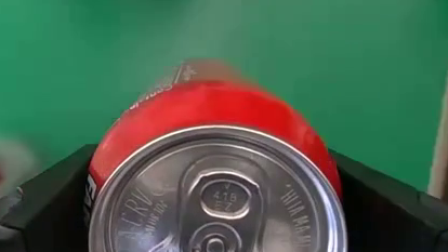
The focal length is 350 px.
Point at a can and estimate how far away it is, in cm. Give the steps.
Position in the image: (213, 183)
Opposite edges: (89, 176), (336, 174)
Apparent size = √((336 - 89)² + (176 - 174)²) = 247 px
True size ≈ 5.6 cm
Distance = focal length × true size / apparent size = 350 × 5.6 / 247 = 7.9 cm
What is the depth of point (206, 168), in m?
0.074
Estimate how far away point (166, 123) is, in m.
0.077
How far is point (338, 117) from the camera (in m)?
0.291
